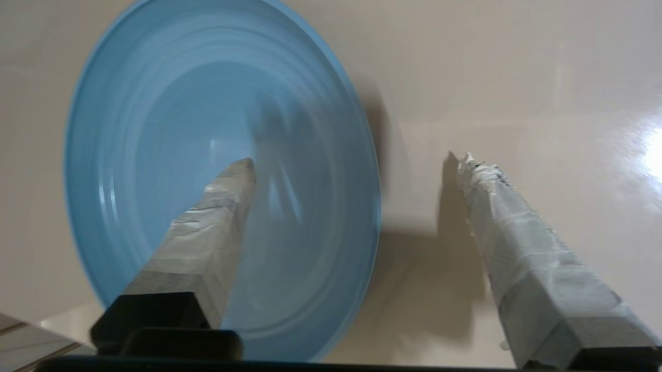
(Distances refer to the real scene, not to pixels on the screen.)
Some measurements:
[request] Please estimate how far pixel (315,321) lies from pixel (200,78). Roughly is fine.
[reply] Approximately 0.14 m.
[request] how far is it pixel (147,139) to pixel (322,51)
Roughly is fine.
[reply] Approximately 0.12 m.
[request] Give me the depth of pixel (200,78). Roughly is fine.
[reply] Approximately 0.17 m.
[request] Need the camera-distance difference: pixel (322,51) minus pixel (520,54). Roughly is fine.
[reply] Approximately 0.02 m.
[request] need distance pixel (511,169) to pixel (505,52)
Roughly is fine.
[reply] Approximately 0.04 m.
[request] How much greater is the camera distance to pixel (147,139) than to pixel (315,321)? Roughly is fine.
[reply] Approximately 0.04 m.
